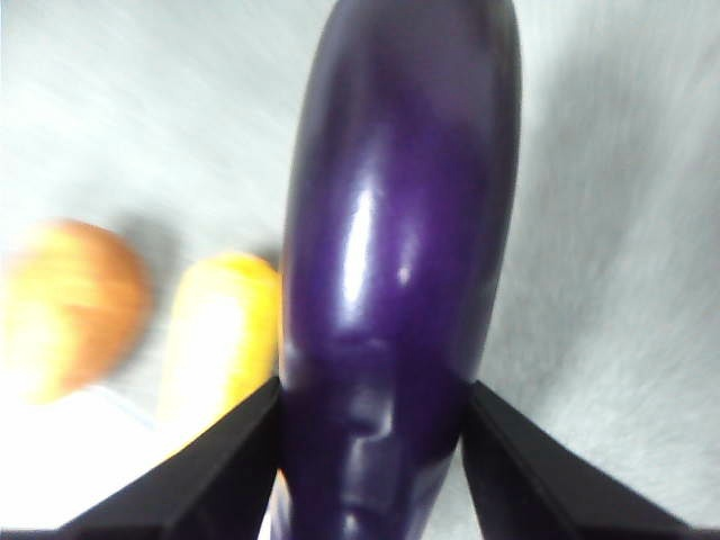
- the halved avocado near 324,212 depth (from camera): no halved avocado visible
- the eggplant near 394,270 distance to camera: 8cm
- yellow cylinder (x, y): 219,336
